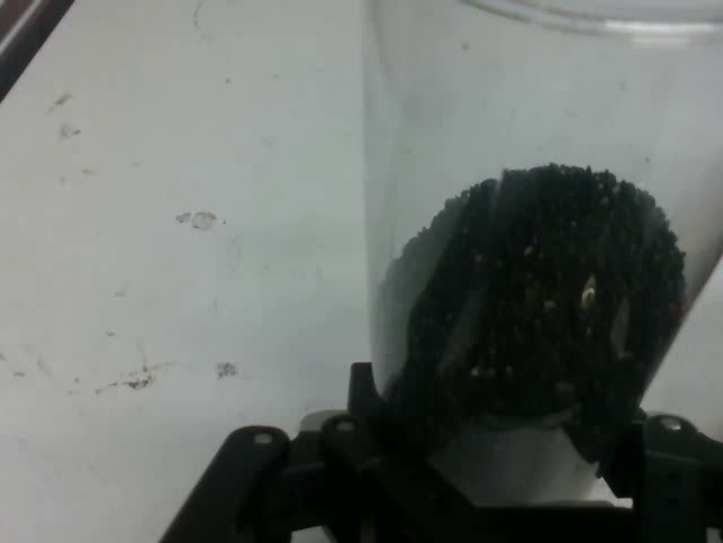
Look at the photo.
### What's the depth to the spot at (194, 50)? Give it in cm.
Approximately 45.1 cm

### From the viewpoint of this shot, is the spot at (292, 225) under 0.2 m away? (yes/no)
No

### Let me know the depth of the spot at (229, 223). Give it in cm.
Approximately 33.7 cm

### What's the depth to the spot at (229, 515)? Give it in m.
Approximately 0.102 m

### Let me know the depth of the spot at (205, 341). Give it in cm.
Approximately 28.9 cm

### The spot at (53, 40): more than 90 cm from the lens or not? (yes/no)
No

